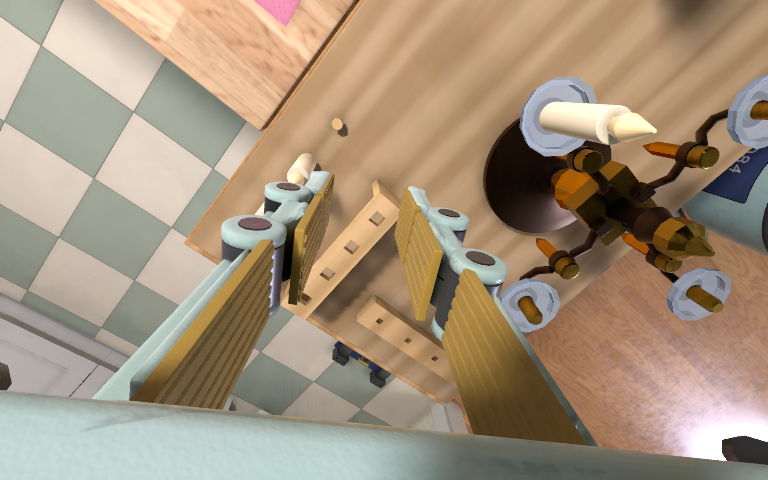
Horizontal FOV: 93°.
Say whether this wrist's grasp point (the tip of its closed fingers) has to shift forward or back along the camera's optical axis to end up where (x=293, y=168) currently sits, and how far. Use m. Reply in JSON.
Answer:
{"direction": "forward", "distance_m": 0.168}

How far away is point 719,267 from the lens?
5.478 feet

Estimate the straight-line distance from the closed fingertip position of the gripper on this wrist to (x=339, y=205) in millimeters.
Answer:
271

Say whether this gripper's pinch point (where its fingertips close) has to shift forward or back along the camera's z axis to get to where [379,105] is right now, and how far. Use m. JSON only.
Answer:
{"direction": "forward", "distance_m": 0.220}

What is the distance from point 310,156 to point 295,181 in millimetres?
90

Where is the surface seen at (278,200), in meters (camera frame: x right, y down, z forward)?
(-0.047, -0.018, 0.161)

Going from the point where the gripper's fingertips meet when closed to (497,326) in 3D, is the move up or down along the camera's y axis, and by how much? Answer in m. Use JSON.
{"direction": "down", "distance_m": 0.034}

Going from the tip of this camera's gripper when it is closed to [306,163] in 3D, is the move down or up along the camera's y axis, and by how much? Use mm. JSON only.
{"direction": "up", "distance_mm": 71}

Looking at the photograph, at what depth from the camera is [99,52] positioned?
1164 millimetres

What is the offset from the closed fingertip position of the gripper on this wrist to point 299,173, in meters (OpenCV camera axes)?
(-0.073, -0.054, 0.159)

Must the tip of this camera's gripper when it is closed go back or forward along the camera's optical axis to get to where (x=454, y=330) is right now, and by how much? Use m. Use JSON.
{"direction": "back", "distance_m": 0.076}

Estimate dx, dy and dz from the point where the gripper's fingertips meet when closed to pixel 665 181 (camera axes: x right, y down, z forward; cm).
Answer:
(25.1, -3.8, 11.1)

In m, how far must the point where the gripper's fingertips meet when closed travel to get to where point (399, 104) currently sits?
0.27

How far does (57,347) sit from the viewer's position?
1.41m

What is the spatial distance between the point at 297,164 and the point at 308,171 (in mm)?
13

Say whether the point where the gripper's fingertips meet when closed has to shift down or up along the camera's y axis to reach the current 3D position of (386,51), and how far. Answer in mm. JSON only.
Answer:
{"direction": "up", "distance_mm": 194}

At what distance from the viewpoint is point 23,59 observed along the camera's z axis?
115.8 centimetres

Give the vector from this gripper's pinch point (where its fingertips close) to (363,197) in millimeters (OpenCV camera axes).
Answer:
(-16, -42, 263)

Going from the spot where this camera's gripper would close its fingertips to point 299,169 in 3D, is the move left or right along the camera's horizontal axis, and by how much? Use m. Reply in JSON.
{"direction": "left", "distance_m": 0.075}
